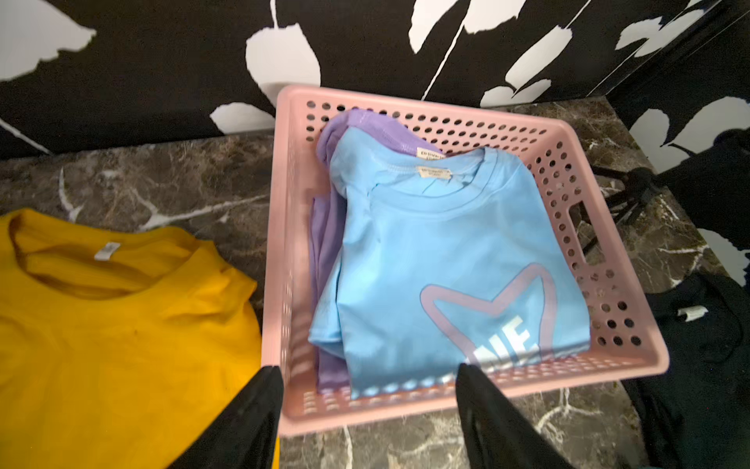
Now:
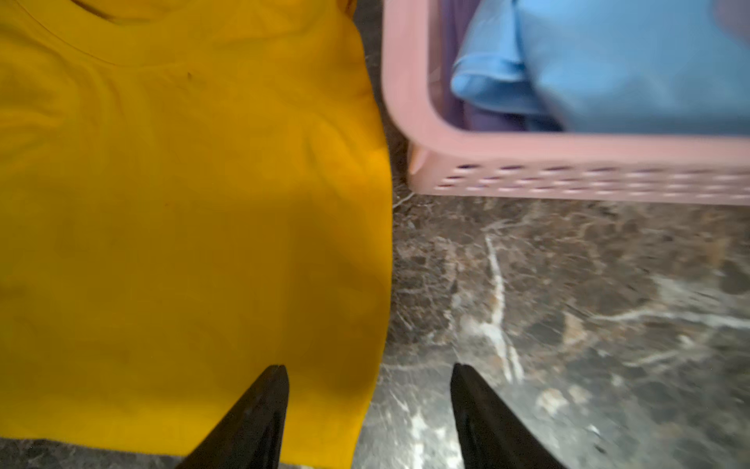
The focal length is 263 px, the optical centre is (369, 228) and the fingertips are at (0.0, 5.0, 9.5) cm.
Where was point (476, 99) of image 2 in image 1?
[321, 346]
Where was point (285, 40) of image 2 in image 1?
[212, 319]
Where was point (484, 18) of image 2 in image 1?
[322, 307]
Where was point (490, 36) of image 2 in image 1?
[325, 317]
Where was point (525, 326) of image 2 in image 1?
out of view
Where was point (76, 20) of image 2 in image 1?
[40, 296]
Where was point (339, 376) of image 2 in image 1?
out of view
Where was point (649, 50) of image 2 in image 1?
[390, 327]
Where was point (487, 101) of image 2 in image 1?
[327, 346]
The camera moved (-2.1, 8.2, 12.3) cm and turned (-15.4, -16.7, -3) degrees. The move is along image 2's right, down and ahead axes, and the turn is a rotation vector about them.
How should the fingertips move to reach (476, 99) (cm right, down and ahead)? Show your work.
In image 1: (321, 346)
Lens distortion: small, but non-square pixels can throw off triangulation
Estimated depth ≈ 11.5 cm
Right of the camera ≈ 4.7 cm
Down from the camera ≈ -5.3 cm
From the fingertips = (right, down, depth) - fingertips = (4.7, -5.3, 11.5) - (0.0, 5.0, 9.5) = (4.7, -10.3, 2.0) cm
Is that point where the fingertips would close? no
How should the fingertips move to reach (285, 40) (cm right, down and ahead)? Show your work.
In image 1: (212, 319)
Lens distortion: small, but non-square pixels can throw off triangulation
Estimated depth ≈ 12.2 cm
Right of the camera ≈ -3.9 cm
Down from the camera ≈ -8.2 cm
From the fingertips = (right, down, depth) - fingertips = (-3.9, -8.2, 12.2) - (0.0, 5.0, 9.5) = (-3.9, -13.2, 2.7) cm
Is that point where the fingertips would close? no
